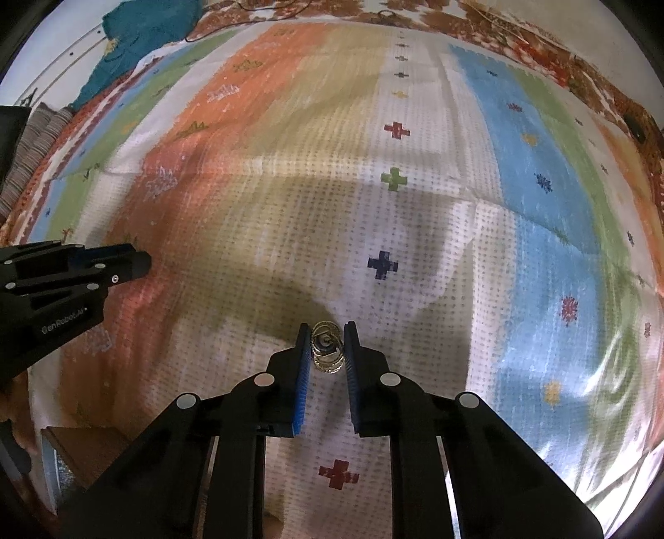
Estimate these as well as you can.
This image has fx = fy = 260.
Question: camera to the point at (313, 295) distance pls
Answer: The point at (313, 295) appears at a camera distance of 13.4 centimetres.

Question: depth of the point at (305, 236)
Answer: From the viewpoint of this photo, the point at (305, 236) is 14.5 centimetres away.

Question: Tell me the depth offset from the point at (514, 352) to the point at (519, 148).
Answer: The front-to-back separation from the point at (514, 352) back to the point at (519, 148) is 5.5 centimetres.

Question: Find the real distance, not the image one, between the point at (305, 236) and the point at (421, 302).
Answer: The direct distance between the point at (305, 236) and the point at (421, 302) works out to 7.4 centimetres.

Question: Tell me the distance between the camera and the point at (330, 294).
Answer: The point at (330, 294) is at a depth of 13.3 centimetres.

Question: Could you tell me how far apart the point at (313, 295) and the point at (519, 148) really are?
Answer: The straight-line distance between the point at (313, 295) and the point at (519, 148) is 22.8 centimetres.

